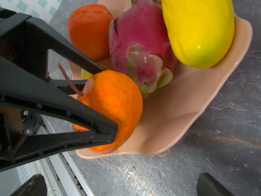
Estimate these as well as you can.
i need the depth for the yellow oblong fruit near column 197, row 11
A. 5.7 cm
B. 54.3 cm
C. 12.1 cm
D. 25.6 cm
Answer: C. 12.1 cm
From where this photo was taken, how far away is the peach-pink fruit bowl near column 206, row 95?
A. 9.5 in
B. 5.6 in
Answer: B. 5.6 in
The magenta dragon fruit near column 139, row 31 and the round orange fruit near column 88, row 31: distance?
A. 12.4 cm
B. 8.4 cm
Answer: B. 8.4 cm
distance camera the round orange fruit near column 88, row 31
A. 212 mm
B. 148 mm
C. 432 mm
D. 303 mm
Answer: A. 212 mm
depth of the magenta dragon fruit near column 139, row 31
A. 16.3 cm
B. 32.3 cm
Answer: A. 16.3 cm
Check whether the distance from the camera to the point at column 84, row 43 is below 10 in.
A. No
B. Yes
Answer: B. Yes
